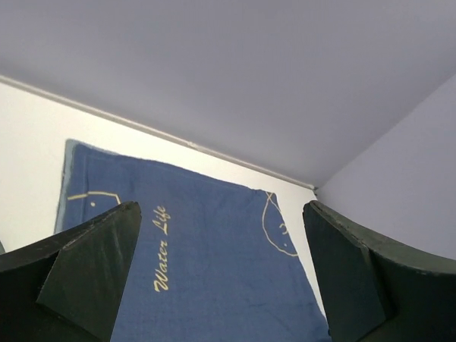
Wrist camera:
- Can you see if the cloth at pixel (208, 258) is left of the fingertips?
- Yes
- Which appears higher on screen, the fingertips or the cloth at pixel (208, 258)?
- The fingertips
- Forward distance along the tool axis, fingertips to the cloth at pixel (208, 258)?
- 14.0 centimetres
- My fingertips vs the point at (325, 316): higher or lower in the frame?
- Higher
